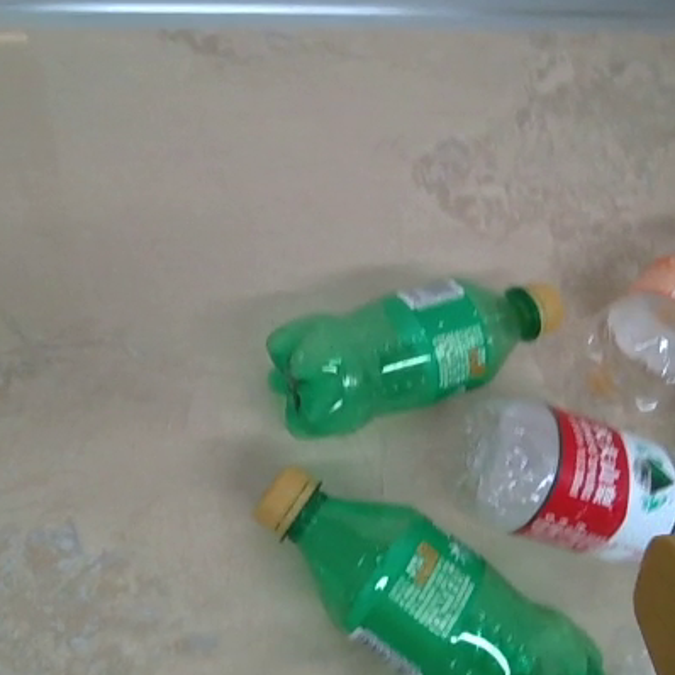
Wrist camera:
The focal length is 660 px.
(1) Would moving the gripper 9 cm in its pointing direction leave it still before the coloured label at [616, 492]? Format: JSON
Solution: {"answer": true}
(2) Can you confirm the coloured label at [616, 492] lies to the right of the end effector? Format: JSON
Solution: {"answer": true}
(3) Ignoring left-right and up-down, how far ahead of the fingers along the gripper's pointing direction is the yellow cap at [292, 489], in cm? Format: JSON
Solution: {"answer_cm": 16.0}
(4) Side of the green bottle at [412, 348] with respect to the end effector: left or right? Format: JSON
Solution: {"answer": "right"}
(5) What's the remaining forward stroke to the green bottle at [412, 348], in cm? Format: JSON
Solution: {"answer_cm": 20.9}
